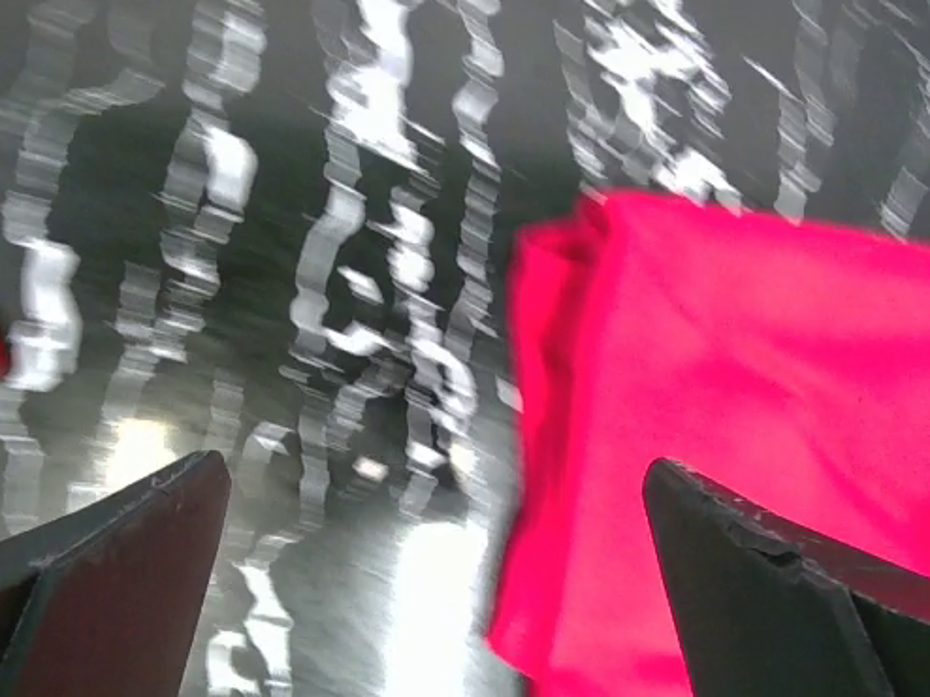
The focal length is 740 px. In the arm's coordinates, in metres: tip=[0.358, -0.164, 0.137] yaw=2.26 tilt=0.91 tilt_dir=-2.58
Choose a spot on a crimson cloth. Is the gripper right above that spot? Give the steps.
Crimson cloth: at (849, 375)
Where the gripper would land: (381, 450)
Error right in the image ~ 0.175 m
Error up in the image ~ 0.030 m
Image right, in the arm's axes = (cos(yaw), sin(yaw)) = (cos(2.26), sin(2.26)) = (-0.636, 0.772)
Image up, in the arm's axes = (-sin(yaw), cos(yaw)) = (-0.772, -0.636)
Move = error right * image right + error up * image up = 0.175 * (-0.636, 0.772) + 0.030 * (-0.772, -0.636) = (-0.134, 0.116) m
Target = tip + move = (0.358, -0.164) + (-0.134, 0.116) = (0.224, -0.048) m
Length of the move = sqrt((-0.134)**2 + 0.116**2) = 0.177 m
Lined up (within 0.02 m)? 0.177 >= 0.02, so no
